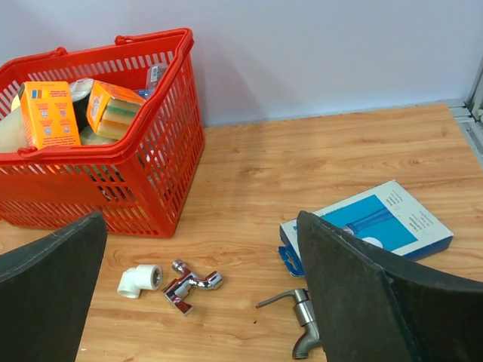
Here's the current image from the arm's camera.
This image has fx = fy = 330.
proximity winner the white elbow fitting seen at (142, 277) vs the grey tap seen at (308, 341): the grey tap
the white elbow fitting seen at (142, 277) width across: 6.0 cm
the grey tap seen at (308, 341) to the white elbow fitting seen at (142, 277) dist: 24.2 cm
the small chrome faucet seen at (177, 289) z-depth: 46.5 cm
